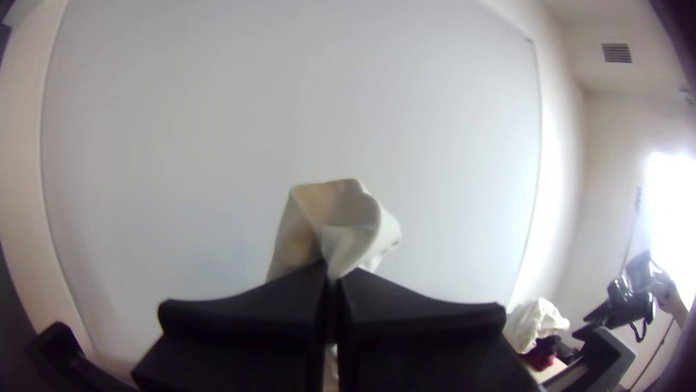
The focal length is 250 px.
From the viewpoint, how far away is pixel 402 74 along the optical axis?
58.7 centimetres

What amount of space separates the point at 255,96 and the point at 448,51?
587 mm

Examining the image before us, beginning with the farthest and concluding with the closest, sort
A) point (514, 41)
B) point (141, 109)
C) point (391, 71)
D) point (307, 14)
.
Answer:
point (514, 41) > point (391, 71) > point (307, 14) > point (141, 109)

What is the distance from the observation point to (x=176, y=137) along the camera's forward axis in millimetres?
473

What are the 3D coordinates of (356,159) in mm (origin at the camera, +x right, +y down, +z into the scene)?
(63, -101, 601)

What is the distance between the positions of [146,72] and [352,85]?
0.510 metres

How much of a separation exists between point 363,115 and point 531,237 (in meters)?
1.040

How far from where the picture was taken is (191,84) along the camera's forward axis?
0.456 m

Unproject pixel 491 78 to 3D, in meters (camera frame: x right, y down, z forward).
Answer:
(0.574, -0.434, 0.675)

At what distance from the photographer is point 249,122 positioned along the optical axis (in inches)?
20.26

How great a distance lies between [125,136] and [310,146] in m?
0.460

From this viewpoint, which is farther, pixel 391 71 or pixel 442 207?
pixel 442 207

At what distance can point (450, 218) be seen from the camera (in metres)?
0.724

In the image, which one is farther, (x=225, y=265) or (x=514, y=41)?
(x=514, y=41)

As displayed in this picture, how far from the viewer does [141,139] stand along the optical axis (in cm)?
44.6

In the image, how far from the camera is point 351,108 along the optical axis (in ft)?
1.874

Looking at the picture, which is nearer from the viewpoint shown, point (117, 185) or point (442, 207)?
point (117, 185)

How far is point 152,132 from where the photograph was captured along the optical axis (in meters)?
0.452

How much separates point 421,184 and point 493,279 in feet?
2.086

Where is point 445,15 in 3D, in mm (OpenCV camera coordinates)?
(372, -599, 580)

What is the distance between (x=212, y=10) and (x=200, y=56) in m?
0.130

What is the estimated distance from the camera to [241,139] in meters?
0.517

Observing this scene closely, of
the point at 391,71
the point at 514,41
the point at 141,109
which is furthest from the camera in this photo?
the point at 514,41
